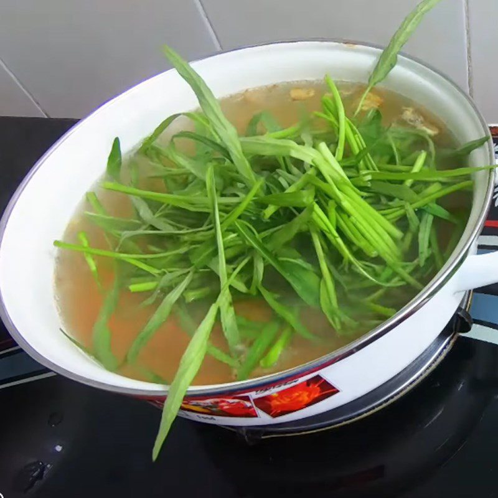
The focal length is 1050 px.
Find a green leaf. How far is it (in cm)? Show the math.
Location: (225, 291)
Opposite edges: (210, 167), (234, 352)
Size in the image = √((234 − 210)² + (352 − 167)²) = 187 px
Physical size ≈ 10.0 cm
Distance = focal length × physical size / size in the image = 1050 × 10.0 / 187 = 56.1 cm
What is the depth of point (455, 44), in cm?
73.5
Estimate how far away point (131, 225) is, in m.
0.653
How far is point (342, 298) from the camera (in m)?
0.575
